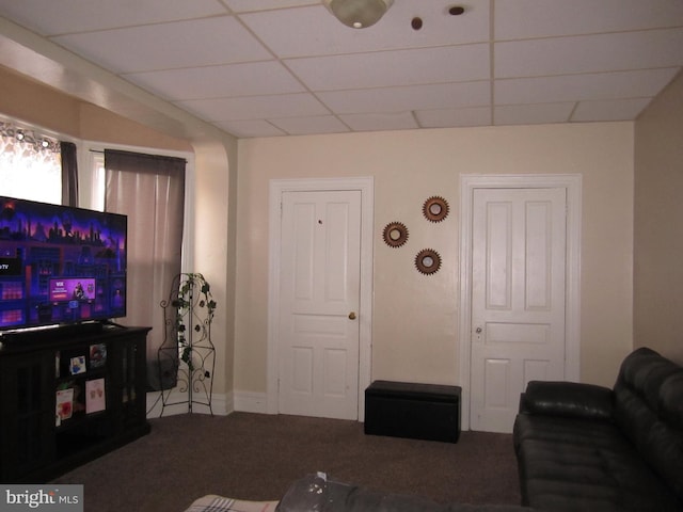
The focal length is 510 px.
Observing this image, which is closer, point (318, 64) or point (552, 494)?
point (552, 494)

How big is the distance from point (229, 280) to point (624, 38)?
3602mm

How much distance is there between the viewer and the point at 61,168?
14.3 feet

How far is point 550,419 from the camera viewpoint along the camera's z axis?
3135 mm

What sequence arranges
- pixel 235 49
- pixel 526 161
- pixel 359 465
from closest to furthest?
pixel 235 49 → pixel 359 465 → pixel 526 161

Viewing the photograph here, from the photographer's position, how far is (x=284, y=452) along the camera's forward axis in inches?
150

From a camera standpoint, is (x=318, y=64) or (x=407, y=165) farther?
(x=407, y=165)

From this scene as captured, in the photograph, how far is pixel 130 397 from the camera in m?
3.99

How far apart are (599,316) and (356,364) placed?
2.06 m

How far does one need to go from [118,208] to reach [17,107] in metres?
1.08

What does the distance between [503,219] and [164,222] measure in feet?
9.89

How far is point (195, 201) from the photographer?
4.91m

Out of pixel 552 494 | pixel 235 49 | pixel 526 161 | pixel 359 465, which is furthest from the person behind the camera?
pixel 526 161

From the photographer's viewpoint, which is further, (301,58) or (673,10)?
(301,58)

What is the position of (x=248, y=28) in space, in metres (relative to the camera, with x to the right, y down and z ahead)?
(-0.48, -1.16, 2.63)

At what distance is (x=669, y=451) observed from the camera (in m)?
2.23

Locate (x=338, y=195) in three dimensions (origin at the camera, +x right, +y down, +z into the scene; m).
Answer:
(-0.02, -0.55, 4.69)

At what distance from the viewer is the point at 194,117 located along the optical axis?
424 centimetres

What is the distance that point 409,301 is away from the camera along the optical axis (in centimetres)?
452

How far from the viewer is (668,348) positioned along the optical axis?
3283 millimetres

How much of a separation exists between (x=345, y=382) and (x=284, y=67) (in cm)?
277

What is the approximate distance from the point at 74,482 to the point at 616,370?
13.2 feet

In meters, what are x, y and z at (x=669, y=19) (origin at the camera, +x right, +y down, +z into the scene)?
(1.56, -1.12, 2.44)
